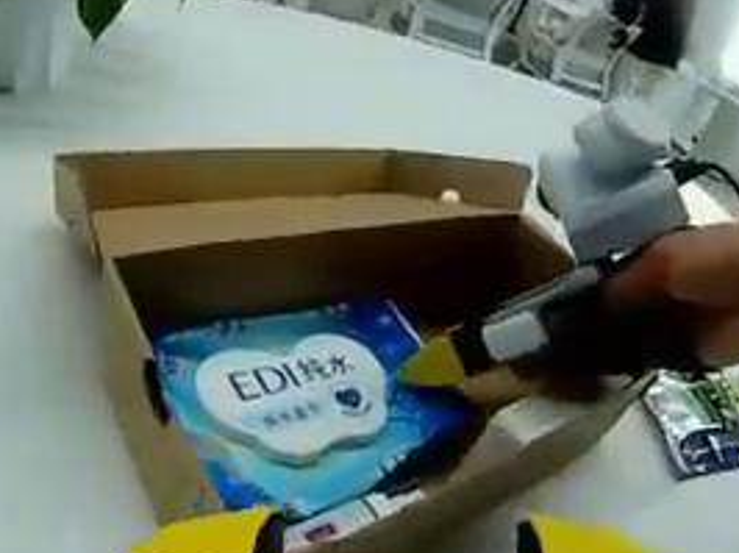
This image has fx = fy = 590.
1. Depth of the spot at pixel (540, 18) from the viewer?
About 129.2 inches.
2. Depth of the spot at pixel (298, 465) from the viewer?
About 10.4 inches.
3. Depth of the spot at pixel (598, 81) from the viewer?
About 117.5 inches.
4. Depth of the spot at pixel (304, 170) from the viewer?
About 18.4 inches.
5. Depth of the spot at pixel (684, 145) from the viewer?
About 160.7 inches.
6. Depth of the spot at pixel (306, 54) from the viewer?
About 32.8 inches.
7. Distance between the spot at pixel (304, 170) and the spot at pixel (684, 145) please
About 178.0 inches.
